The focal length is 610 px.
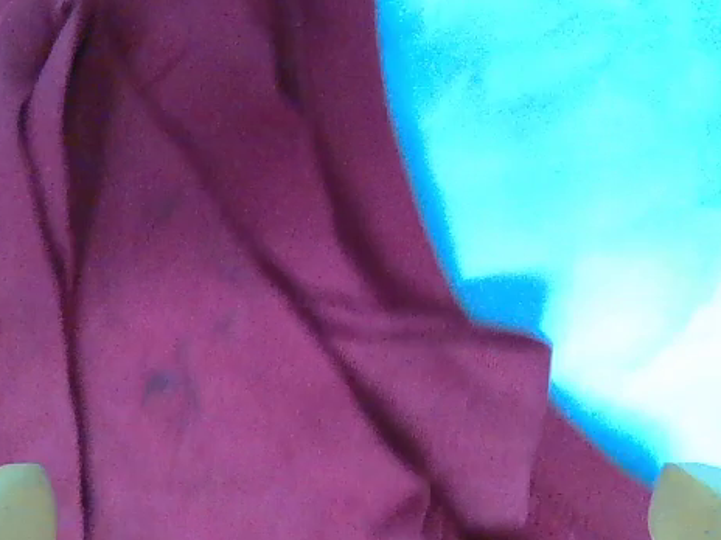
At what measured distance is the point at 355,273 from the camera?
0.141 m

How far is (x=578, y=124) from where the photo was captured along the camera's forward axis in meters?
0.144

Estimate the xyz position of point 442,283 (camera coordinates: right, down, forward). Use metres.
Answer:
(0.019, 0.003, 0.145)

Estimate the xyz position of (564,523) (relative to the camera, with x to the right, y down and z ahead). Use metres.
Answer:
(0.049, 0.062, 0.149)

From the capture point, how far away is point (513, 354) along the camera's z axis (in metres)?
0.140

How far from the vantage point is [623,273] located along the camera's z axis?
0.478ft

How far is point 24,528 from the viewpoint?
85 millimetres

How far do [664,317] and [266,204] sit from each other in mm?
98

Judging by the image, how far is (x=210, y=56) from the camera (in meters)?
0.147

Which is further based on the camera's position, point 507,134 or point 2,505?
point 507,134

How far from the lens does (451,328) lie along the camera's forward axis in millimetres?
141

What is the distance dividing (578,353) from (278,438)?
0.245 ft

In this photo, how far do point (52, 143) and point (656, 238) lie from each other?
5.66 inches

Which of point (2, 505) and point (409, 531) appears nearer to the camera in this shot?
point (2, 505)

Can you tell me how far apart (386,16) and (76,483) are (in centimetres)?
13.9

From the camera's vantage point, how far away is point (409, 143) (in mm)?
149

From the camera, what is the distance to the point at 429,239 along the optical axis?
0.147 m

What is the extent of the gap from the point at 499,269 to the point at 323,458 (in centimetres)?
6.1

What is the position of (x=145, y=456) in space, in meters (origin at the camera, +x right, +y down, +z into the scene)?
(-0.053, 0.046, 0.149)

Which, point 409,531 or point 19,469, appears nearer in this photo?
point 19,469

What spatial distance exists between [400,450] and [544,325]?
1.81 inches
